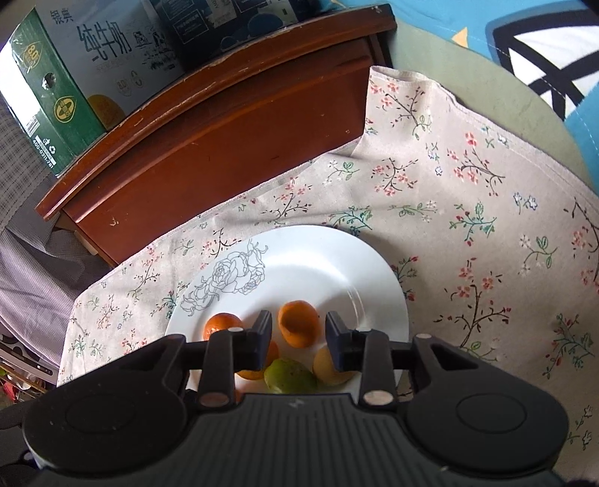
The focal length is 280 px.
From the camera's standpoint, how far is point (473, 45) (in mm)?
115

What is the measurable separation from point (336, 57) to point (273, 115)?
92 mm

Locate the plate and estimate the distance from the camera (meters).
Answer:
(374, 284), 0.194 meters

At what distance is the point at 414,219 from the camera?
22.0 centimetres

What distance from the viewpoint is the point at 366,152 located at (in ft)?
0.969

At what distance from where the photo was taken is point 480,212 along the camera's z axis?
193 millimetres

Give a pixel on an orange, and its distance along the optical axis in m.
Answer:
(299, 323), 0.180 m

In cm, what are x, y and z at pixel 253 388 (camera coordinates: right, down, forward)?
(-3.1, 9.8, 18.2)

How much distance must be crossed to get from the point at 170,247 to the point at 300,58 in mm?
267

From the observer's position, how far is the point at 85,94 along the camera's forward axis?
18.8 centimetres

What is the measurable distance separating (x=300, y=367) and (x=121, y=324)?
26.2 cm

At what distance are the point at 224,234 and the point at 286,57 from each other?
0.639 feet

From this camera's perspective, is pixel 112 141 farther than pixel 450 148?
Yes

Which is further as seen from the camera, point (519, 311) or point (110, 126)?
point (110, 126)

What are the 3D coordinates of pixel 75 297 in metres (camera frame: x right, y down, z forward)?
(-0.474, 0.097, 0.452)

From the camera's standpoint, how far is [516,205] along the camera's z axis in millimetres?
149

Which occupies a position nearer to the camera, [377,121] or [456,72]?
[456,72]

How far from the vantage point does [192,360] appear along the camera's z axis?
8.6 cm

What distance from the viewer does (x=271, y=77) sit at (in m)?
0.237
